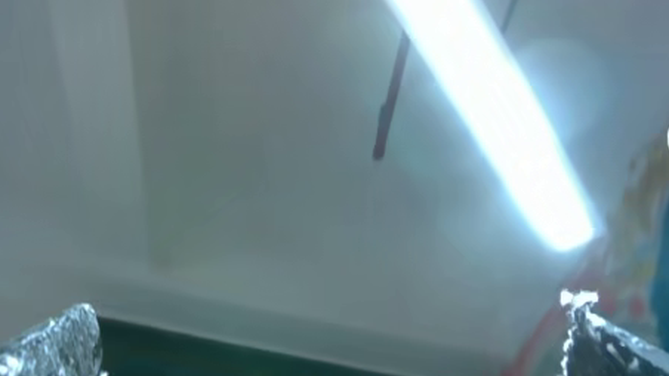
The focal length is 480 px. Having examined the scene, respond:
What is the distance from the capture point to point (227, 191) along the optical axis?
178.7 centimetres

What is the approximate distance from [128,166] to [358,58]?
3.185ft

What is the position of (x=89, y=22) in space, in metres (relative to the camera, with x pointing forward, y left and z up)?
(1.406, 0.726, 0.490)

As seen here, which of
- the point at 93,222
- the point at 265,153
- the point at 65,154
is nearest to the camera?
the point at 265,153

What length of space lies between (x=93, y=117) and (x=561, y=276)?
5.845 ft

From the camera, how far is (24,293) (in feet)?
8.040

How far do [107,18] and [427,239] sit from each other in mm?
1285

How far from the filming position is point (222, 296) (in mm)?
2220

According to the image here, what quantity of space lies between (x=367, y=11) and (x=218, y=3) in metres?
0.413

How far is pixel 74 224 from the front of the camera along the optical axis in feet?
6.702

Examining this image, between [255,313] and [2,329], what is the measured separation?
131.0 centimetres

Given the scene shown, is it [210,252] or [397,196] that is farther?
[210,252]

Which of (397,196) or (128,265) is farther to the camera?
(128,265)

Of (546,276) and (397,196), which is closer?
(397,196)

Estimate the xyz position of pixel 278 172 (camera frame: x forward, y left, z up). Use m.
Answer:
(1.691, 0.193, 0.056)

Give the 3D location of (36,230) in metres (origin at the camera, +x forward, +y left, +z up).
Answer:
(2.114, 1.299, -0.182)

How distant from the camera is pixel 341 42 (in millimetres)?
1335

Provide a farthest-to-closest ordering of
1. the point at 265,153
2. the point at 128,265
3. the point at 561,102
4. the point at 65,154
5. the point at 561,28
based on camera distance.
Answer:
the point at 128,265, the point at 65,154, the point at 265,153, the point at 561,102, the point at 561,28

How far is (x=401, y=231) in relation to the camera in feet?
5.881

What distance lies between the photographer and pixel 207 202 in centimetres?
183.8

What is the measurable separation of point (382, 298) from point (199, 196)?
2.854 ft

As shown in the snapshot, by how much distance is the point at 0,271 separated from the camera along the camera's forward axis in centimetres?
235.8

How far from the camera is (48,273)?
7.571 feet
